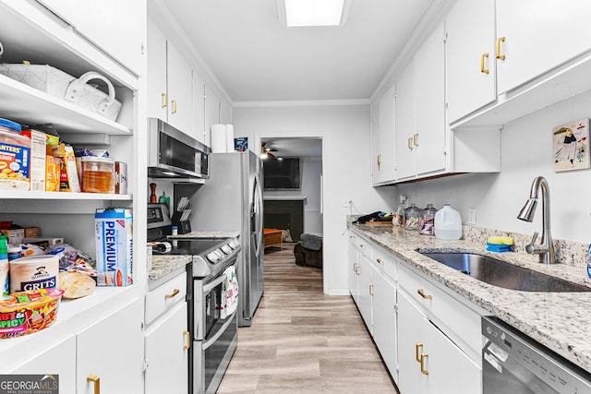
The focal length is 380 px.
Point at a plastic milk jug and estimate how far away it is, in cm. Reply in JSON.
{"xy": [448, 223], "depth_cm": 266.6}
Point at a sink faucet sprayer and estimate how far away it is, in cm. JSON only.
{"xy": [546, 221], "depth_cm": 174.2}
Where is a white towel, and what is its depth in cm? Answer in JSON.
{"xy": [229, 292], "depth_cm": 248.8}
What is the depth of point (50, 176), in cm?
125.2
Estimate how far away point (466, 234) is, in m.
2.654
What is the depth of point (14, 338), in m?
1.038
